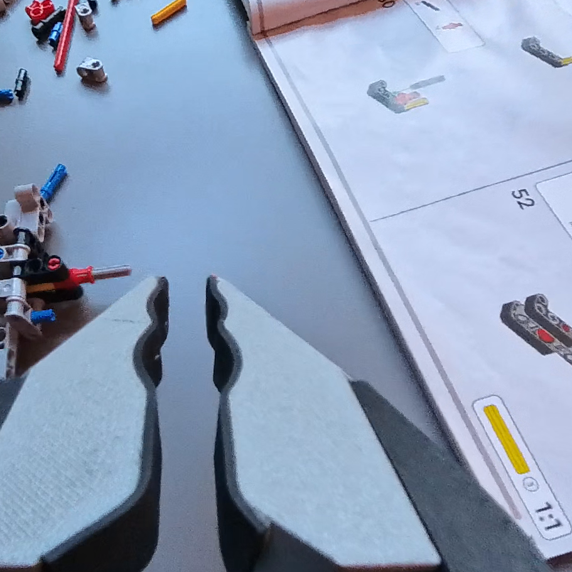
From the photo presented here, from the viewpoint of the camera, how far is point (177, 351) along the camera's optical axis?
0.648ft

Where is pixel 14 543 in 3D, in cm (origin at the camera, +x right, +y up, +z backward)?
(-3.5, -3.4, -5.7)

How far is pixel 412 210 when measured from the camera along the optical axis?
9.00 inches

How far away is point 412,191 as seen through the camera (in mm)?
233

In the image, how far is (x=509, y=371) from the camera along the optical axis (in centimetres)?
19.7

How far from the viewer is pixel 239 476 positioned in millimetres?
74

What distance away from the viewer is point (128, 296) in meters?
0.116

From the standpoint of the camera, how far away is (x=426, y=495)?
7.6 cm

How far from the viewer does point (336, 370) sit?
101mm

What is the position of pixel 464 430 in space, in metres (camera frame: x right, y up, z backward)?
(0.058, -0.052, -0.187)

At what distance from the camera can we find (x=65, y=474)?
0.224ft

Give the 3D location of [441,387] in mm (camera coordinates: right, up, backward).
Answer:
(53, -39, -194)
